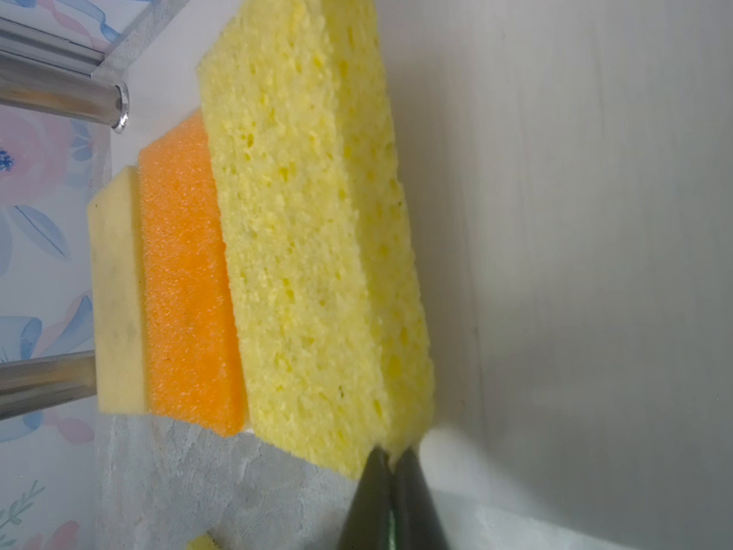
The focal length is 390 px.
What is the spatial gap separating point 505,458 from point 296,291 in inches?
2.59

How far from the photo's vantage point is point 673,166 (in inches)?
2.77

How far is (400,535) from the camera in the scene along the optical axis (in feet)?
0.23

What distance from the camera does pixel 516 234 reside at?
0.301ft

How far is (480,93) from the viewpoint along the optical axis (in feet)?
0.32

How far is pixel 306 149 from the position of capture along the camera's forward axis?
0.09 m

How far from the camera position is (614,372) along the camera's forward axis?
80 millimetres

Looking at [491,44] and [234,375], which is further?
[234,375]

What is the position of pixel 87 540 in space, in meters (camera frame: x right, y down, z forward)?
(-0.381, 0.341, 0.591)

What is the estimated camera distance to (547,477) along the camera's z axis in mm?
90

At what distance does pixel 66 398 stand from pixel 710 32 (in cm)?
31.1

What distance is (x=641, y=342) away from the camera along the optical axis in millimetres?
76

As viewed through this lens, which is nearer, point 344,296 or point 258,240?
point 344,296

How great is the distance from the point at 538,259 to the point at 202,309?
0.401ft

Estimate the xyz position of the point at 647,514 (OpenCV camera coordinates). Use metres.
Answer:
(0.056, 0.044, 0.077)

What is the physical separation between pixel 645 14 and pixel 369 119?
0.06m

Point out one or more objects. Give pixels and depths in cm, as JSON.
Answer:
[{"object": "yellow sponge", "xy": [309, 224], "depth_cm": 9.8}]

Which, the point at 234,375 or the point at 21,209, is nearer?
the point at 234,375
